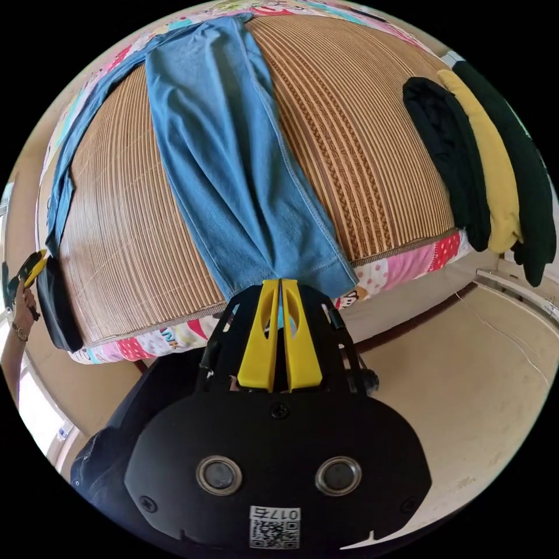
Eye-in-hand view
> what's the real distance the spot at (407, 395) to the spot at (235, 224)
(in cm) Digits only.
114.6
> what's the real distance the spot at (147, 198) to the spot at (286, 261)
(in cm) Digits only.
22.7
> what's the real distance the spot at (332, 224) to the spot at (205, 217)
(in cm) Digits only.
15.7
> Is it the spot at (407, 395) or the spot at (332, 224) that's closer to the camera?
spot at (332, 224)
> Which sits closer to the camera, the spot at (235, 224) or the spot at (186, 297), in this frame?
spot at (235, 224)
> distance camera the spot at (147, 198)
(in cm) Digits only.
17.5
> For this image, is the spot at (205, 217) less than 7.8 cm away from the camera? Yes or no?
No
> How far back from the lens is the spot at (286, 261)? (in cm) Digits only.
18.3
